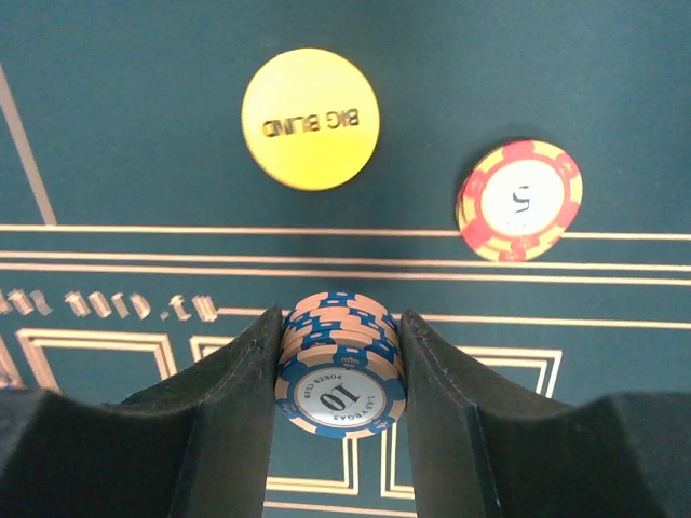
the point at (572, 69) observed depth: 5.4 inches
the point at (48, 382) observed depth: 8.9 inches
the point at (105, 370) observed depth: 8.5 inches
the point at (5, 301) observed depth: 8.0 inches
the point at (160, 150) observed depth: 6.4 inches
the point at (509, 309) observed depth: 7.0 inches
